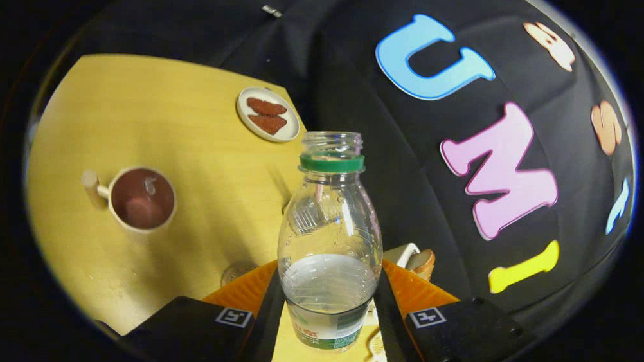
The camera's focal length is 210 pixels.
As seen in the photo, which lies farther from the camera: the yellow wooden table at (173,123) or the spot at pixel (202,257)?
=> yellow wooden table at (173,123)
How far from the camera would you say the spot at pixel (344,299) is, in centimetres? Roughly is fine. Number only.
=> 10
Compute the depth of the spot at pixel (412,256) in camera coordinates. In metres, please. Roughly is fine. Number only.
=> 0.35
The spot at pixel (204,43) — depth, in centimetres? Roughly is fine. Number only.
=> 64
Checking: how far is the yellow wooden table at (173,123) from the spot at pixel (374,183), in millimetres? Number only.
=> 537
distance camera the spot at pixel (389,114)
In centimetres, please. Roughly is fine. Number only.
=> 53
